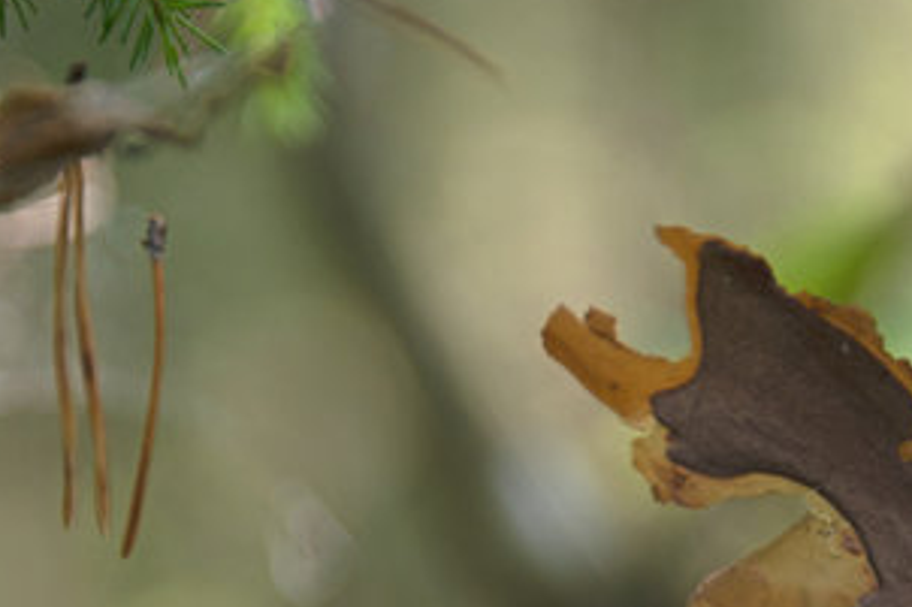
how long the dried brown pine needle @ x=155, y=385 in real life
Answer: About 4.5 cm
